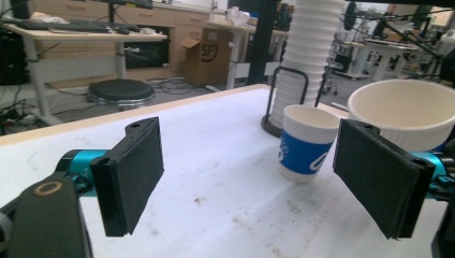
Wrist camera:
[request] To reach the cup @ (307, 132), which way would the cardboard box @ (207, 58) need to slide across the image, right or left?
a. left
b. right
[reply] b. right
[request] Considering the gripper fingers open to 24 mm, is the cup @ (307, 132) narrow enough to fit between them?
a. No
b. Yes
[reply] a. No
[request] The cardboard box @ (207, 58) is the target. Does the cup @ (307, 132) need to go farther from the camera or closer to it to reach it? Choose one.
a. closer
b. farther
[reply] b. farther
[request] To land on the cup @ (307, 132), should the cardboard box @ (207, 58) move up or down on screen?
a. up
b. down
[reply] b. down
